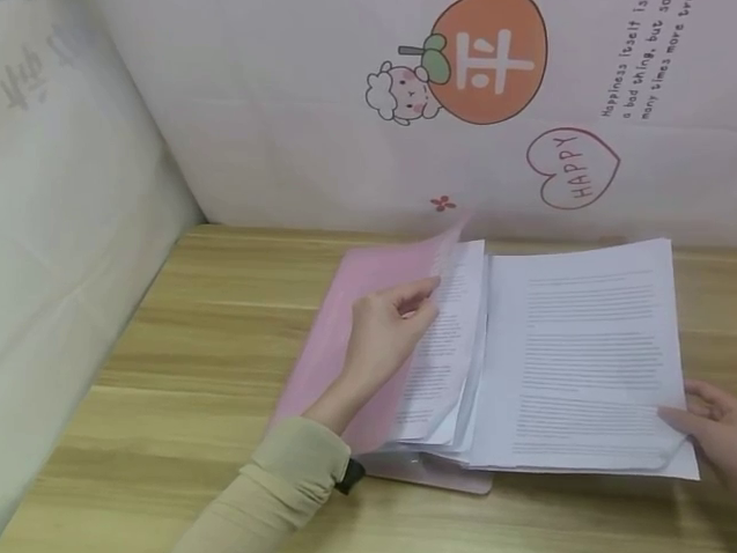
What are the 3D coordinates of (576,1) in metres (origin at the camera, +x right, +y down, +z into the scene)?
(0.196, -0.289, 0.493)

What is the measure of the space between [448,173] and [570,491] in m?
0.424

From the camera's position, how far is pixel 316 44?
0.586 meters

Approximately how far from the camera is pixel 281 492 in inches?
16.82

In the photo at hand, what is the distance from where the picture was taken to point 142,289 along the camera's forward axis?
0.778 meters

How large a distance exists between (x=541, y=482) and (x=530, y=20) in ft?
1.654

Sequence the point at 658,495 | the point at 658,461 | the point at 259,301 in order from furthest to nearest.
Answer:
the point at 259,301, the point at 658,495, the point at 658,461

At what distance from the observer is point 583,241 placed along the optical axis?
30.34 inches

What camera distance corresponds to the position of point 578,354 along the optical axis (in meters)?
0.588

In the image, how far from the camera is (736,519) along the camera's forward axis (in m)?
0.495

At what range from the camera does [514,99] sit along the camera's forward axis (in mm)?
591

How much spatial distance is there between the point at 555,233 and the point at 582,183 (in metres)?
0.114

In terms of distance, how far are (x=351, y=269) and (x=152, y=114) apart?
33.6cm

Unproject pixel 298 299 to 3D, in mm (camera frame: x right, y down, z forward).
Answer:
(-91, 33, 736)

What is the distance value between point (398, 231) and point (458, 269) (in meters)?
0.164

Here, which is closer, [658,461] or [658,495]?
[658,461]

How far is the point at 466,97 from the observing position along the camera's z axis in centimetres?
59.8

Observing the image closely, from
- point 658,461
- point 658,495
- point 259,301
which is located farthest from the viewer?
point 259,301

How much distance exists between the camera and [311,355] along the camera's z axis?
0.670m

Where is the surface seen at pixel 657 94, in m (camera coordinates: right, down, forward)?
(0.308, -0.216, 0.554)

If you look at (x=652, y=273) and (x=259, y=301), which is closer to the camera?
(x=652, y=273)

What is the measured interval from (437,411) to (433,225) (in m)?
0.331
